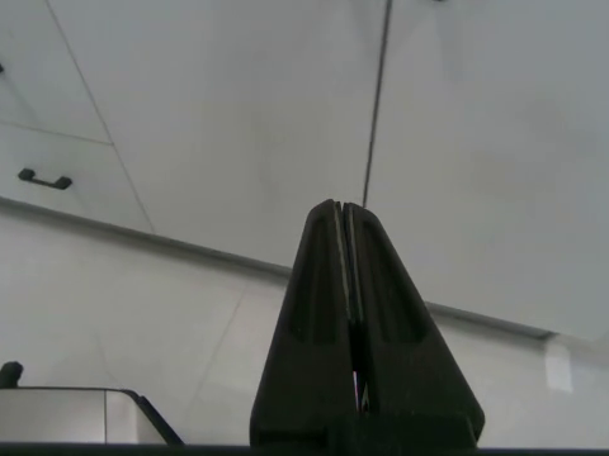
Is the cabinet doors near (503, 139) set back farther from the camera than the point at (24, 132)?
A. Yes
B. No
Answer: B. No
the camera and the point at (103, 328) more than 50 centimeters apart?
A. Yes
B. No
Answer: A. Yes
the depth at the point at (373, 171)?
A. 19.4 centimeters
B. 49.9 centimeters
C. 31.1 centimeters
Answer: B. 49.9 centimeters
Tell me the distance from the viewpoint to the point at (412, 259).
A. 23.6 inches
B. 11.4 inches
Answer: A. 23.6 inches
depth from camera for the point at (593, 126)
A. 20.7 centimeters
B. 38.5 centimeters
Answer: B. 38.5 centimeters
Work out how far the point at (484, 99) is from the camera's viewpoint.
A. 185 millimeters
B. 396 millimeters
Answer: B. 396 millimeters
